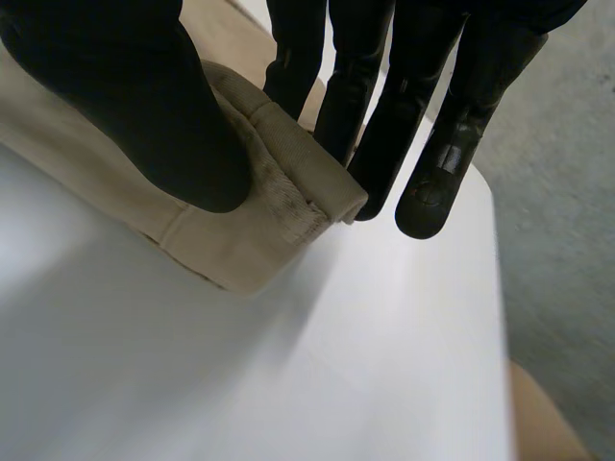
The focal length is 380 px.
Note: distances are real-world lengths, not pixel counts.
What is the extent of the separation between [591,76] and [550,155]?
0.398ft

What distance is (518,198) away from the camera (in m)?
0.656

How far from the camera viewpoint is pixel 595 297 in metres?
0.696

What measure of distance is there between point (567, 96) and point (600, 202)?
0.607ft

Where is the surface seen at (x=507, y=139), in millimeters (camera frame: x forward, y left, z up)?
(613, -332, 143)

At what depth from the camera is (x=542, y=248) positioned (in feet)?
2.252

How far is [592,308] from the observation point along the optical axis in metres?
0.711

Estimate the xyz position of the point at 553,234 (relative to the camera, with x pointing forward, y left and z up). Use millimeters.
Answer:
(665, -441, -13)

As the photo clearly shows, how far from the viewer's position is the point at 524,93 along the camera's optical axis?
1.877 ft

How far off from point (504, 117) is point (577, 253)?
283 mm

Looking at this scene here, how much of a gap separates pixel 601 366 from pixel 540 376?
120mm

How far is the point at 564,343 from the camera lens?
777 mm

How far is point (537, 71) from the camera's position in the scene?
1.811 ft

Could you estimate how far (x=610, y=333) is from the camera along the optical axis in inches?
28.59

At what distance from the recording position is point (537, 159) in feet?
2.006

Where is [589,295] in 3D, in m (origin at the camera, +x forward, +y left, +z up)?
(0.698, -0.532, -0.127)

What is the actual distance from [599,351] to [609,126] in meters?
0.471
